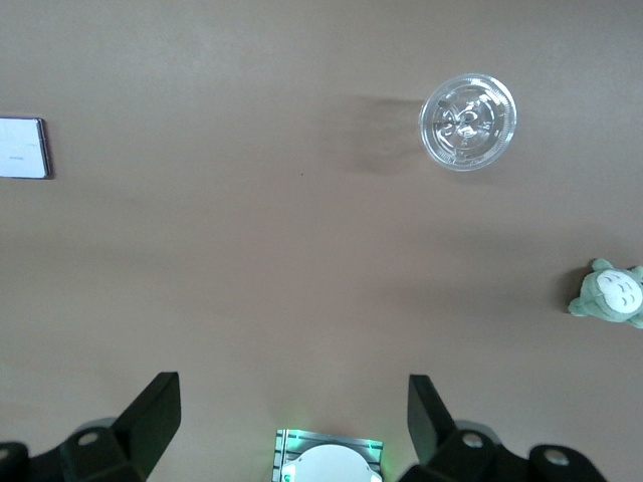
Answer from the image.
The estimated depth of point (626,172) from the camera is 54.6 centimeters.
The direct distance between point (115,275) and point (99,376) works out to 20.5 centimeters.
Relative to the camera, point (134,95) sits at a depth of 54.9 centimeters.
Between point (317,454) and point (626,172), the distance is 66.2 centimeters.
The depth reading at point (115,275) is 63.3 centimeters.
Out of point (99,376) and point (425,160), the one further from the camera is point (99,376).
